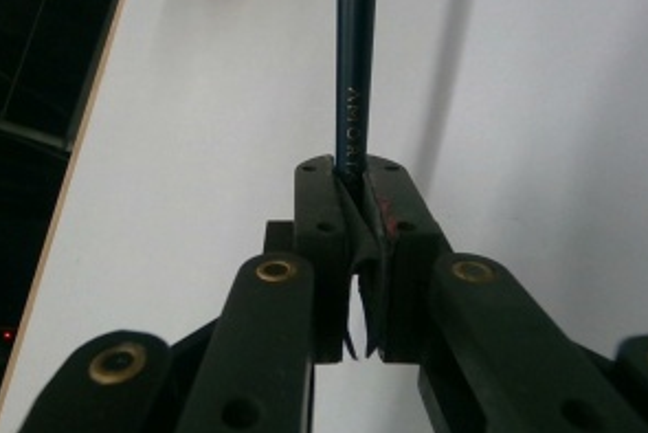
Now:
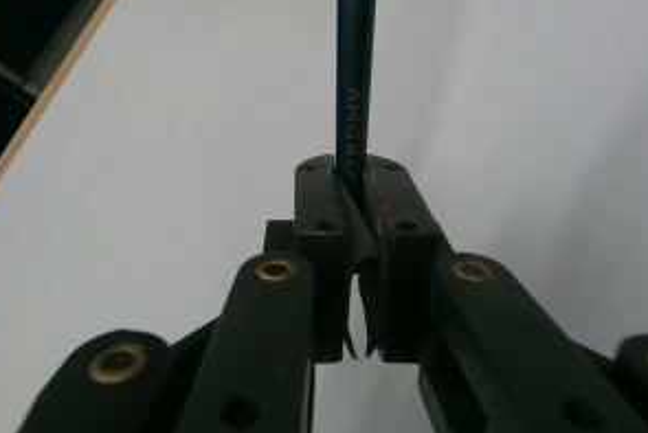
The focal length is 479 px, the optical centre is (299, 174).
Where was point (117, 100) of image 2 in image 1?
[122, 168]
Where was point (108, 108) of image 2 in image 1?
[117, 178]
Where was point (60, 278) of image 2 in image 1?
hidden
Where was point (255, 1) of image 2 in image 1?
[214, 51]
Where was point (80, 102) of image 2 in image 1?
[94, 175]
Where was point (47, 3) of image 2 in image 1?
[66, 64]
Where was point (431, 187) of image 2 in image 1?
hidden
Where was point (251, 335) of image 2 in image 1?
on the gripper
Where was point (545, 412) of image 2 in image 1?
on the gripper
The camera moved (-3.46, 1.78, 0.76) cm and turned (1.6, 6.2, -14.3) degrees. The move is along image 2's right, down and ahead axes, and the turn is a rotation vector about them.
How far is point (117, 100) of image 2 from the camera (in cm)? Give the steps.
In image 1: (122, 168)
Lens distortion: small
Corrected for the turn = (122, 168) rotated by (-1.6, -6.2, 14.3) degrees = (67, 129)
Shift in x = 67 − 117 = -50 px
Pixels from centre = 67 − 299 = -232 px
Depth = (focal length × move right − pixels from centre × move ahead) / shift = (479 × (-3.46) − (-232) × 0.76) / (-50) = (-1657.34 − (-176.32)) / (-50) = -1481.02 / (-50) = 29.6 cm
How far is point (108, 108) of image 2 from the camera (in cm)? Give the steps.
In image 1: (117, 178)
Lens distortion: small
Corrected for the turn = (117, 178) rotated by (-1.6, -6.2, 14.3) degrees = (59, 138)
Shift in x = 59 − 108 = -49 px
Pixels from centre = 59 − 299 = -240 px
Depth = (focal length × move right − pixels from centre × move ahead) / shift = (479 × (-3.46) − (-240) × 0.76) / (-49) = (-1657.34 − (-182.4)) / (-49) = -1474.94 / (-49) = 30.1 cm
